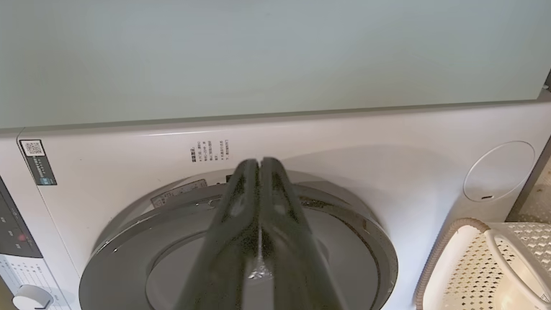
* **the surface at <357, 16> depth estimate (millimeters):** 350
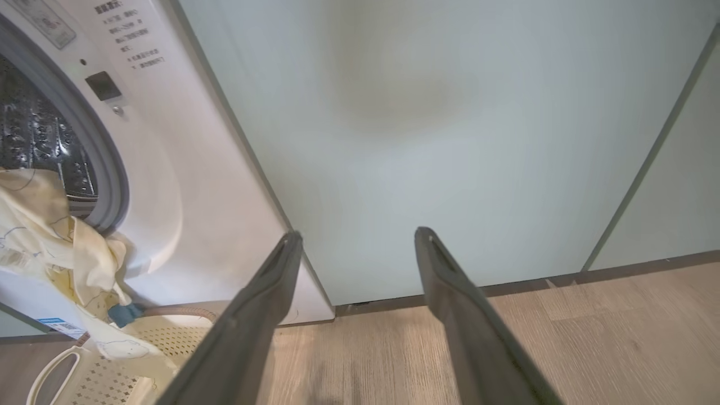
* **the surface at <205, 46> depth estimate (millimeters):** 205
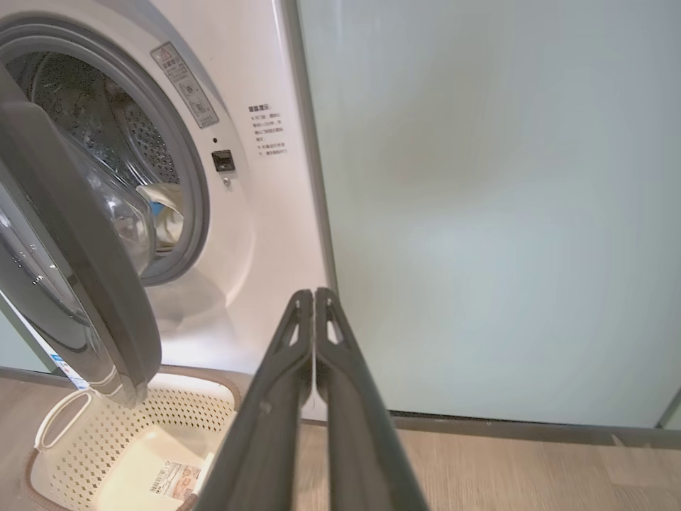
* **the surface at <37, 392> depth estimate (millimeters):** 765
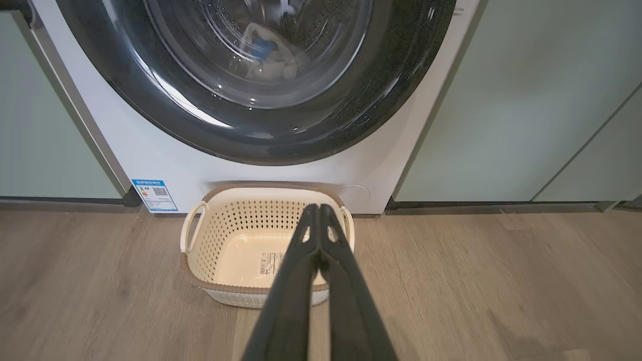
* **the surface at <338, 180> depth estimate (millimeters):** 553
